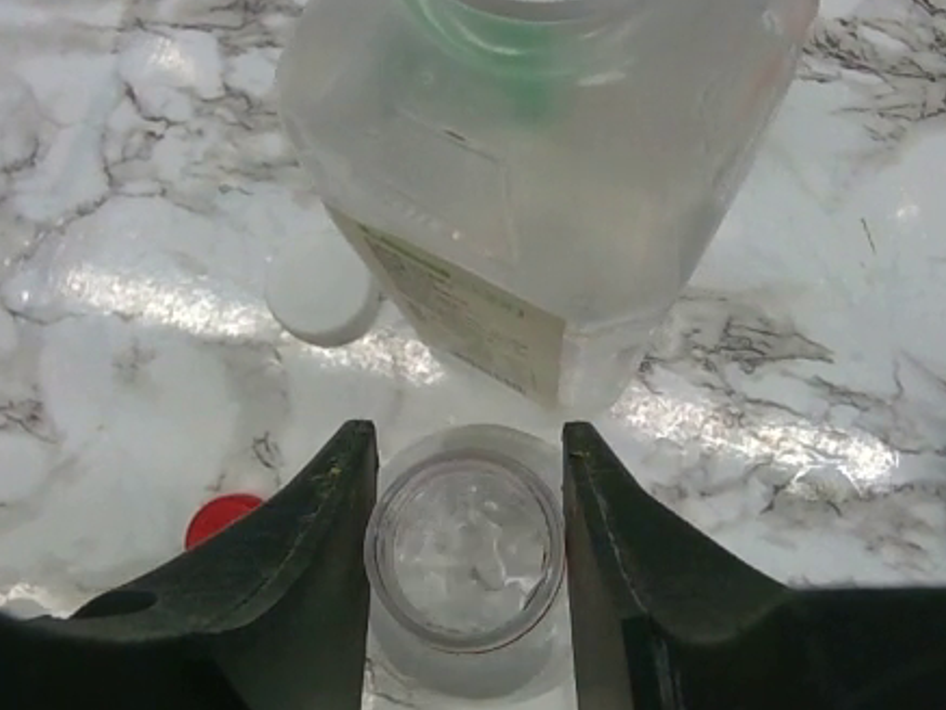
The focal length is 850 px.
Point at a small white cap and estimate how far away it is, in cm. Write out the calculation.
Pixel: (321, 291)
Edges: (288, 242), (351, 338)
Span in pixels = √((351 - 288)² + (338 - 242)²) = 115 px
Actual span ≈ 4.3 cm
Distance from the camera = focal length · actual span / span in pixels = 850 · 4.3 / 115 = 31.8 cm
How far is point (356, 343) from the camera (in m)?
0.309
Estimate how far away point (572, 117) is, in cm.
11.4
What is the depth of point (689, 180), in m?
0.124
